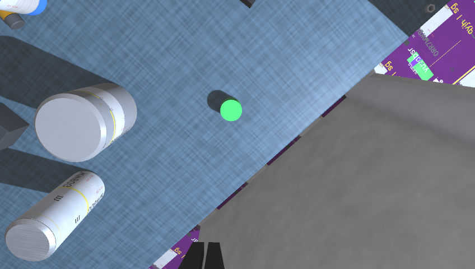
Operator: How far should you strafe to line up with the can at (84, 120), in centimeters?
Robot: 14.4 centimeters left
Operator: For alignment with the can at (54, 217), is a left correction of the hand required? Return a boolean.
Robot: true
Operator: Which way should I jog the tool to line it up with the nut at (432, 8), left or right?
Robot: right
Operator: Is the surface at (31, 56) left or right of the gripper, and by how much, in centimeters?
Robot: 26.1 centimeters left
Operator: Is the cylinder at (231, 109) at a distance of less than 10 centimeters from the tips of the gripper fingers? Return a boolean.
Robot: false
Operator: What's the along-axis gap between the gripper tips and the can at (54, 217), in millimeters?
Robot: about 189 millimeters
